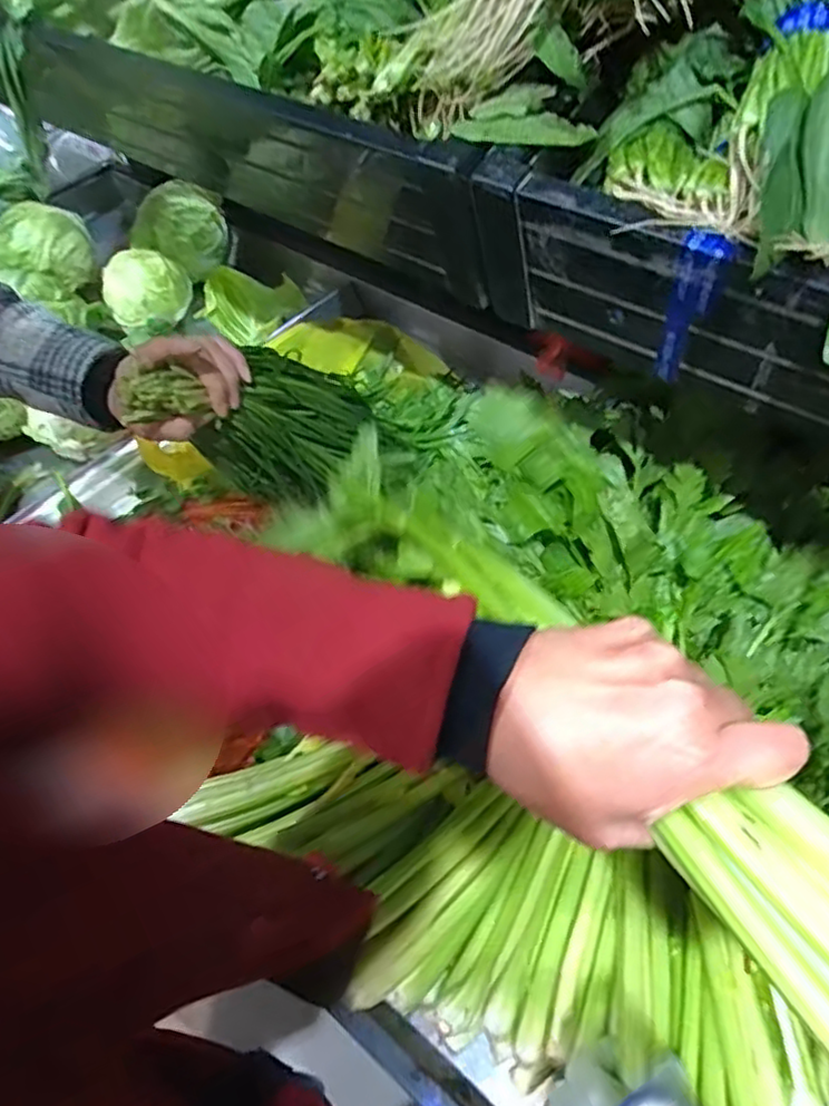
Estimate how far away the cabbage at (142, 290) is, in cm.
118.4
